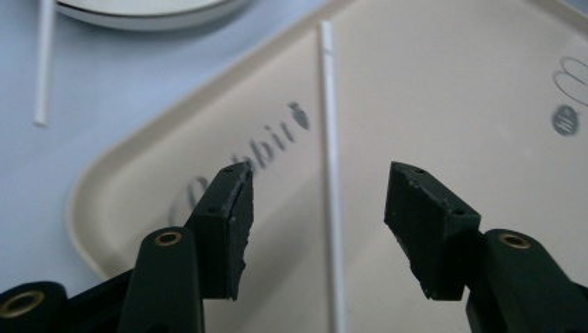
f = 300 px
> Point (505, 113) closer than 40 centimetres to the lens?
Yes
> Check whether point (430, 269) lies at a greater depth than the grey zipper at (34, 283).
No grey zipper in view
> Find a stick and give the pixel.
(326, 104)
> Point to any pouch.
Pouch not found
